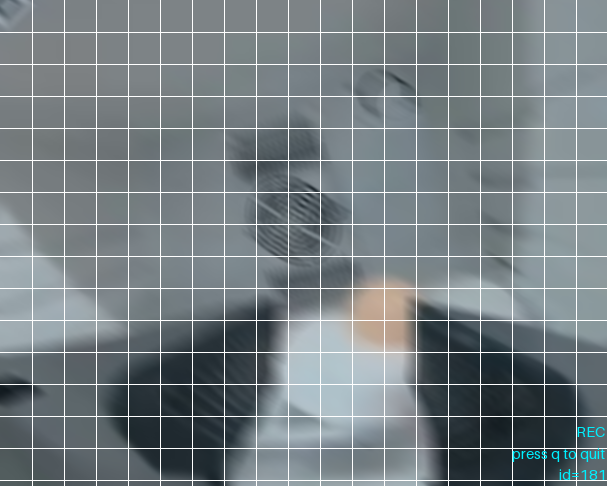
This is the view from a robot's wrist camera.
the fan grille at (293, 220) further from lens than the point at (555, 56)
yes
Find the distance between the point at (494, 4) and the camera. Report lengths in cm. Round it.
approximately 9 cm
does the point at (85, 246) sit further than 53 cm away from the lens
no
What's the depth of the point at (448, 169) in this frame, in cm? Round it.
approximately 24 cm
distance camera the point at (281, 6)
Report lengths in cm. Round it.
approximately 13 cm
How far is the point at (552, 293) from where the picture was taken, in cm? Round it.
approximately 15 cm
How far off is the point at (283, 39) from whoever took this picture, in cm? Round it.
approximately 17 cm
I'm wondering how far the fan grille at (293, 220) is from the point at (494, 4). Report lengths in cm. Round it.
approximately 24 cm
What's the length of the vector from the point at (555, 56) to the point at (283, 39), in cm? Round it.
approximately 17 cm
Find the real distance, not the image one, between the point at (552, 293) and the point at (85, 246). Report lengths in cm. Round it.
approximately 37 cm
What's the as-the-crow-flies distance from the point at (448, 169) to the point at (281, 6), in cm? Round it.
approximately 20 cm
